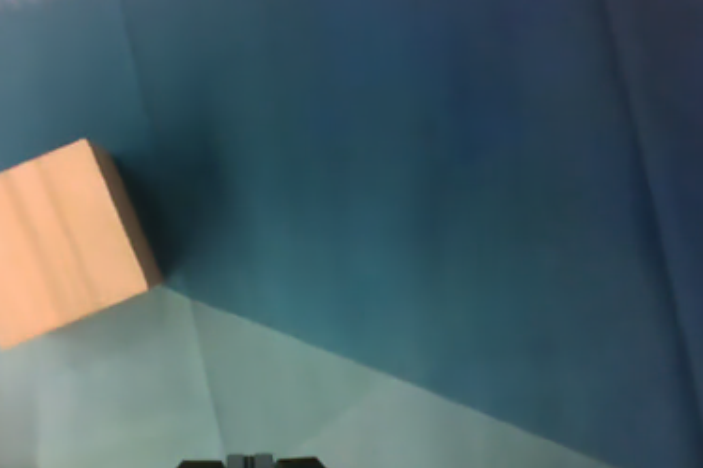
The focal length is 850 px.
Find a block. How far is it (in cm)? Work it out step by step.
Pixel: (44, 226)
Endpoints: (18, 166), (81, 317)
Size in pixels = √((81 - 18)² + (317 - 166)²) = 164 px
Real size ≈ 5.9 cm
Distance from the camera = focal length × real size / size in pixels = 850 × 5.9 / 164 = 30.6 cm
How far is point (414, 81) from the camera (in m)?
0.372
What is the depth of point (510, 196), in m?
0.372
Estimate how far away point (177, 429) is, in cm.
36.7
